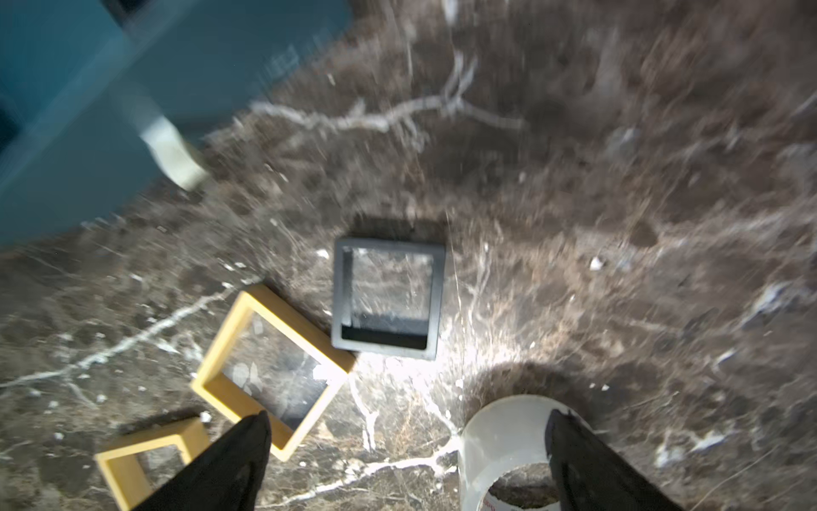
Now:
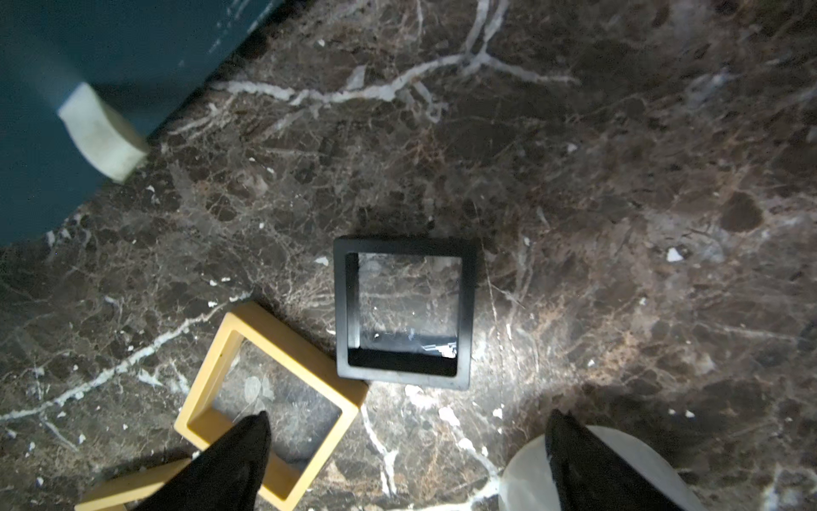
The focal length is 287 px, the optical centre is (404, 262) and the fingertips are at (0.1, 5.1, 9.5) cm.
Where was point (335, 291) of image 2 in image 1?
[333, 279]
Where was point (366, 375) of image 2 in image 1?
[355, 347]
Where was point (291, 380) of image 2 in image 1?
[292, 351]
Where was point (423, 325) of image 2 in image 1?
[402, 309]
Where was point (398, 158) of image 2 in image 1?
[388, 174]
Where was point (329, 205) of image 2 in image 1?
[331, 209]
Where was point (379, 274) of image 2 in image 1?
[369, 267]
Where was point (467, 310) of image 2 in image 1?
[437, 299]
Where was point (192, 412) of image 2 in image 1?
[207, 375]
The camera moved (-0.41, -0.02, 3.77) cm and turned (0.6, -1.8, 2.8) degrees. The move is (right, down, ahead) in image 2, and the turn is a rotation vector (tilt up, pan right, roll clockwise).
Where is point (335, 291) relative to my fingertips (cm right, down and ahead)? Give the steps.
Same point in image 1: (333, 279)
Lens distortion: small
Corrected for the turn = (333, 279) rotated by (-0.6, 1.8, -2.8) degrees = (343, 285)
Shift in x = 343 - 335 = 8 px, too small to triangulate
Depth by eye ≈ 15.0 cm
Right of the camera = (x - centre x) · depth / focal length = (335 - 404) · 15.0 / 287 = -3.6 cm
Down from the camera = (y - centre y) · depth / focal length = (291 - 262) · 15.0 / 287 = 1.5 cm
Offset = (right, down, depth) - fingertips = (-3.6, 1.5, 15.0) - (0.1, 5.1, 9.5) = (-3.7, -3.6, 5.5) cm
Would the fingertips close on that exact spot? no
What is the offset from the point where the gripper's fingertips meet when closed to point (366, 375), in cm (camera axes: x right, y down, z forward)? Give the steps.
Same point in image 1: (355, 347)
Lens distortion: small
Corrected for the turn = (355, 347) rotated by (-0.6, 1.8, -2.8) degrees = (368, 352)
Shift in y = 352 - 375 = -23 px
Pixels from centre = 352 - 262 = 90 px
Depth = (focal length · move down - pixels from centre · move ahead) / shift = (287 · (-0.02) - 90 · 3.77) / (-23) = (-5.74 - 339.3) / (-23) = -345.04 / (-23) = 15.0 cm
Right of the camera ≈ -2.0 cm
Down from the camera ≈ 5.5 cm
Offset = (right, down, depth) - fingertips = (-2.0, 5.5, 15.0) - (0.1, 5.1, 9.5) = (-2.1, 0.4, 5.5) cm
Would the fingertips close on that exact spot? no
